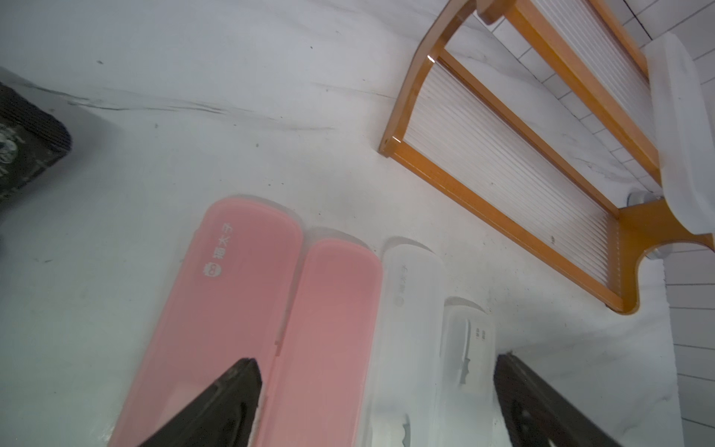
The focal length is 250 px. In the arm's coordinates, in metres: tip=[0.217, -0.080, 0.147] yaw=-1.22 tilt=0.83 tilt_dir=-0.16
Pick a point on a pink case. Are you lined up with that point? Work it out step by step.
Pink case: pixel (224, 308)
Where the gripper would land if lowered straight down: (296, 324)
Error right in the image ≈ -0.051 m
Error up in the image ≈ 0.014 m
Image right, in the arm's axes = (cos(yaw), sin(yaw)) = (cos(-1.22), sin(-1.22)) = (0.344, -0.939)
Image up, in the arm's axes = (-sin(yaw), cos(yaw)) = (0.939, 0.344)
Move = error right × image right + error up × image up = -0.051 × (0.344, -0.939) + 0.014 × (0.939, 0.344) = (-0.004, 0.053) m
Goal = tip + move = (0.217, -0.080) + (-0.004, 0.053) = (0.213, -0.027) m
Distance to move = √((-0.004)² + 0.053²) = 0.053 m
Lined up (within 0.02 m)? 0.053 ≥ 0.02, so no
